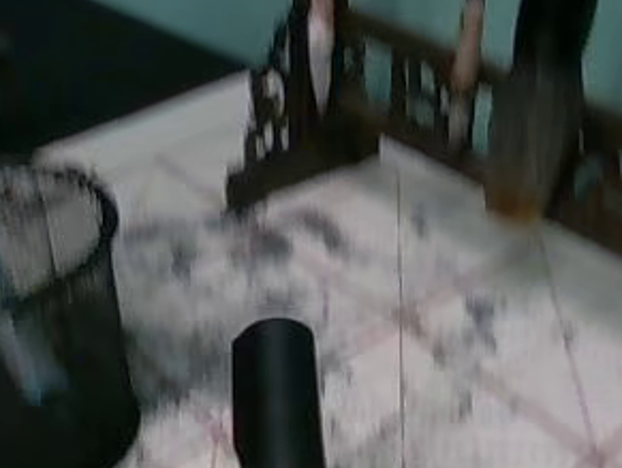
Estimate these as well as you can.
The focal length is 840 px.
<question>If I drew a straight line from the point at (137, 18) to the point located at (276, 417), how long would it be (cm)? Just the number.</question>
<answer>58.4</answer>
<question>how far apart the point at (321, 71) and the point at (193, 216)
(in cm) Just the number.</question>
<answer>10.4</answer>
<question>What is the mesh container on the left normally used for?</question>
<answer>A container like that is normally used for holding small items or waste.</answer>
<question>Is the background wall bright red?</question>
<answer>No, it's teal.</answer>
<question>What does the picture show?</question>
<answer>A blurry view of a pale, patterned surface with a dark mesh container, a black cylindrical object and a dark slatted structure against a teal background.</answer>
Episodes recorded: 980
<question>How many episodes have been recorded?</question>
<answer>980 episodes</answer>
<question>For my depth test, please say which of the point at (321, 71) and the point located at (276, 417) is the farther object.</question>
<answer>point at (321, 71)</answer>
<question>Estimate the camera's range to the point at (486, 99). (in cm) Just the number.</question>
<answer>38.3</answer>
